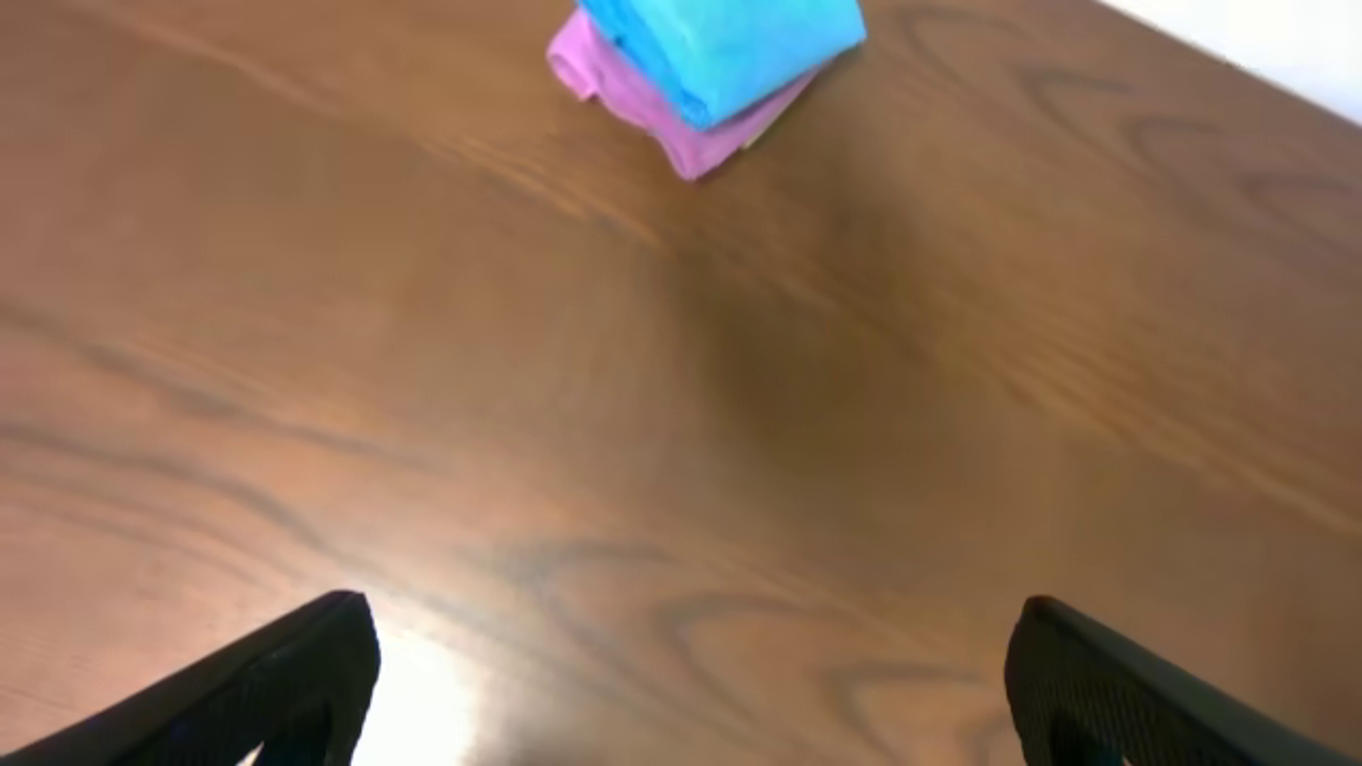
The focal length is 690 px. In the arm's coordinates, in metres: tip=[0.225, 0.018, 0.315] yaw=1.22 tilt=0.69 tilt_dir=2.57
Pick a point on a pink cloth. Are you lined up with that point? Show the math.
Pink cloth: pixel (592, 71)
Going straight down, the gripper lands at: (583, 555)
Gap right in the image ≈ -0.008 m
Gap up in the image ≈ 0.292 m
Image right, in the arm's axes = (cos(yaw), sin(yaw)) = (cos(1.22), sin(1.22)) = (0.344, 0.939)
Image up, in the arm's axes = (-sin(yaw), cos(yaw)) = (-0.939, 0.344)
Move = gap right * image right + gap up * image up = -0.008 * (0.344, 0.939) + 0.292 * (-0.939, 0.344) = (-0.277, 0.093) m
Goal = tip + move = (0.225, 0.018) + (-0.277, 0.093) = (-0.052, 0.111) m
Length of the move = sqrt((-0.277)^2 + 0.093^2) = 0.292 m
Lined up (within 0.02 m)? 0.292 >= 0.02, so no
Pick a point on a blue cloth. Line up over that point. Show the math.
Blue cloth: pixel (720, 52)
Going straight down, the gripper lands at: (583, 555)
Gap right in the image ≈ 0.064 m
Gap up in the image ≈ 0.285 m
Image right, in the arm's axes = (cos(yaw), sin(yaw)) = (cos(1.22), sin(1.22)) = (0.344, 0.939)
Image up, in the arm's axes = (-sin(yaw), cos(yaw)) = (-0.939, 0.344)
Move = gap right * image right + gap up * image up = 0.064 * (0.344, 0.939) + 0.285 * (-0.939, 0.344) = (-0.246, 0.158) m
Goal = tip + move = (0.225, 0.018) + (-0.246, 0.158) = (-0.021, 0.176) m
Length of the move = sqrt((-0.246)^2 + 0.158^2) = 0.292 m
Lined up already (within 0.02 m)? 0.292 >= 0.02, so no
